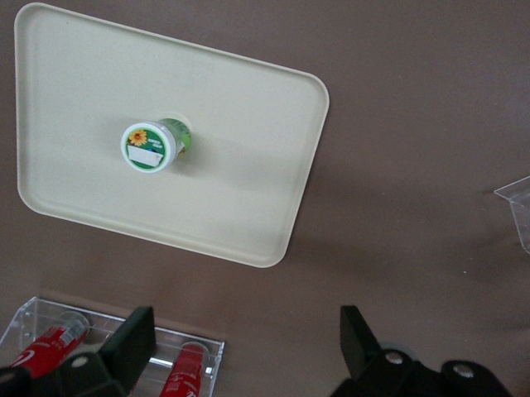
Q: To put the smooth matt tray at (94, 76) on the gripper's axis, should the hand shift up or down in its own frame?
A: Up.
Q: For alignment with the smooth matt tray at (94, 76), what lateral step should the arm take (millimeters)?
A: 208 millimeters to the left.
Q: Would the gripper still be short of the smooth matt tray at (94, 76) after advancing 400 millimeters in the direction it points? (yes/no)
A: No.
